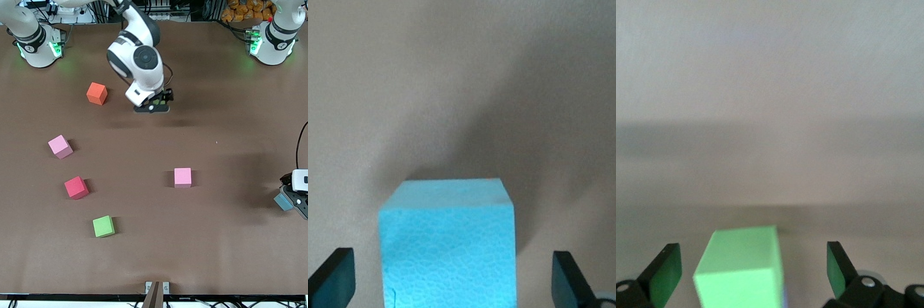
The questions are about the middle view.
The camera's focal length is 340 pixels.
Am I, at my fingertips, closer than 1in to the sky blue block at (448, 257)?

no

